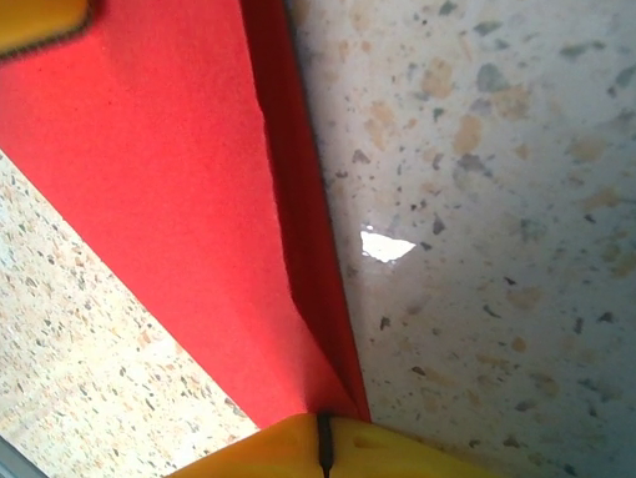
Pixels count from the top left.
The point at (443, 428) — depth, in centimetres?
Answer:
7.6 cm
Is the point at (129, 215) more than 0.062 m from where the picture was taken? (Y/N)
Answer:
Y
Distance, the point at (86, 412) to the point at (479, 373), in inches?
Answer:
5.7 in
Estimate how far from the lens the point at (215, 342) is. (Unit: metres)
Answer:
0.101 m
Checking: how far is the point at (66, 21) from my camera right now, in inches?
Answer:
2.5 in
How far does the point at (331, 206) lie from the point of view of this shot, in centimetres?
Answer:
7.1 cm
